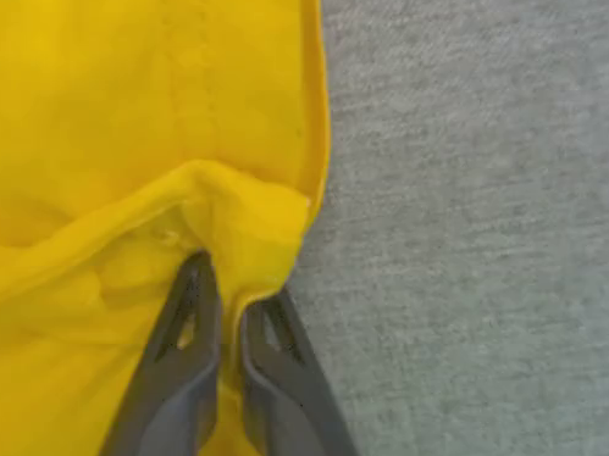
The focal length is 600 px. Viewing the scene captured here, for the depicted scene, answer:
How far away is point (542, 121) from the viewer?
9.8cm

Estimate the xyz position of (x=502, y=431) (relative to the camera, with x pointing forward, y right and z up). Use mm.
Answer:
(99, 30, -31)

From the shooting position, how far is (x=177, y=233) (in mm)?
93

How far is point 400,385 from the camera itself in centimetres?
9.8

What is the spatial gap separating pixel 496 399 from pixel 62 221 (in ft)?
0.240

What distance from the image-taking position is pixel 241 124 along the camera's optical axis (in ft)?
0.299

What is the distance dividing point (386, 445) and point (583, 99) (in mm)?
61

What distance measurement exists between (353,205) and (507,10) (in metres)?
0.038

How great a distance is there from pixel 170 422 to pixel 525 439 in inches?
2.30

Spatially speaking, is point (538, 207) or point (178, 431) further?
point (538, 207)

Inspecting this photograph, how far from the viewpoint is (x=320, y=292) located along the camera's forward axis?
0.097 meters

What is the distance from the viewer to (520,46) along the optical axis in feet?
0.320

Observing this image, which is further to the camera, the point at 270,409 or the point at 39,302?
the point at 39,302

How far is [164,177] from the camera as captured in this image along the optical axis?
9.0 centimetres

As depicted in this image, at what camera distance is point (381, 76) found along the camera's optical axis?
0.318ft

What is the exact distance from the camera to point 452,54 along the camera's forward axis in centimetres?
9.7

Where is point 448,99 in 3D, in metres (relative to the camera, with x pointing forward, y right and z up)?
(0.097, 0.022, 0.020)

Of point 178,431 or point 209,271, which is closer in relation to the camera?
point 178,431

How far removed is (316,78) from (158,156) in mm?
27

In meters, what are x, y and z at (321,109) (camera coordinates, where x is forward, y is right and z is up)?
(0.094, 0.003, 0.018)
